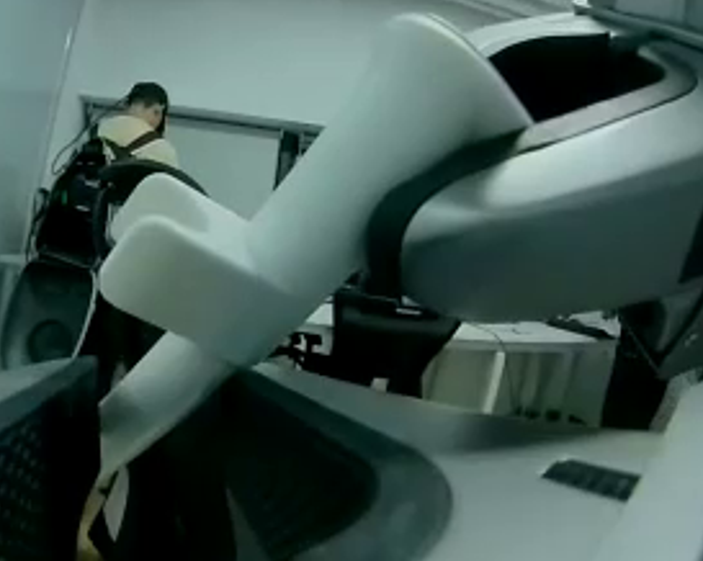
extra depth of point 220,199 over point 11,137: 1.12 metres
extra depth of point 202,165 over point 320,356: 0.33 metres
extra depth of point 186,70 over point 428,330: 0.31 metres
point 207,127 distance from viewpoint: 2.19 metres
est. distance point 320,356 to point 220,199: 1.13 metres
